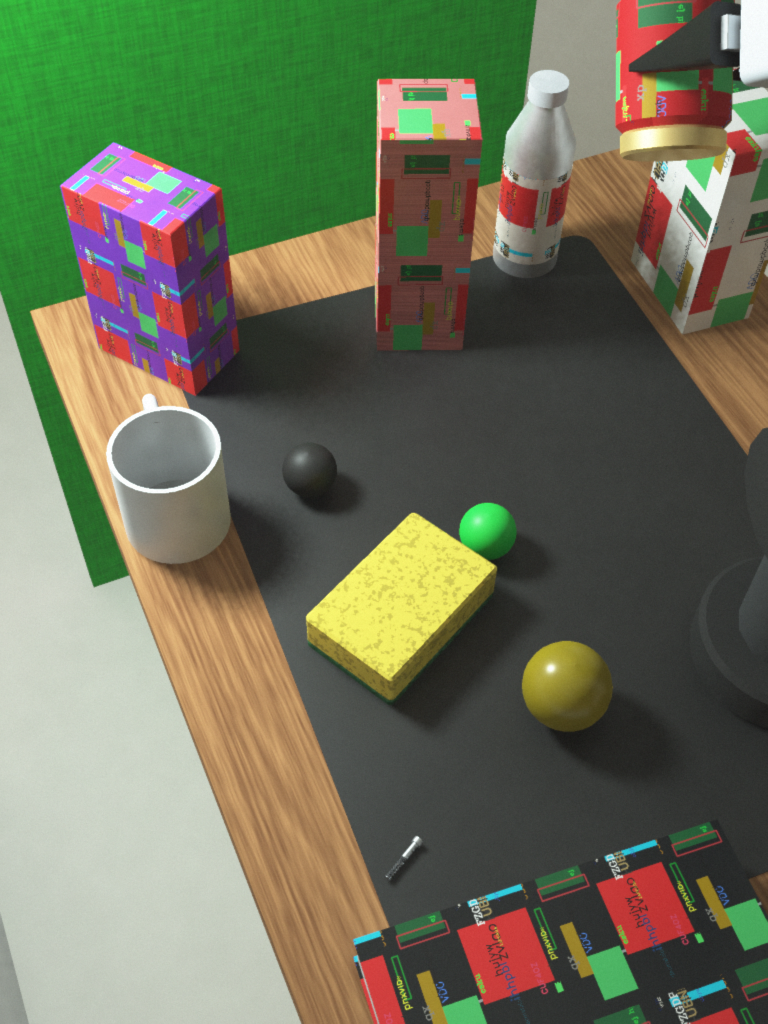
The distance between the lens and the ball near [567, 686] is 74.5 cm.
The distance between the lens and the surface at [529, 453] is 92.5 cm.
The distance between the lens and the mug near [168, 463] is 88.3 cm.
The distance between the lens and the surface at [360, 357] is 98.3 cm.
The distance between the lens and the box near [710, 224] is 91.9 cm.
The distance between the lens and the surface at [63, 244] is 126.8 cm.
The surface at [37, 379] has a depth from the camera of 139.3 cm.
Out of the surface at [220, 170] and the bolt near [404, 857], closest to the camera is the bolt near [404, 857].
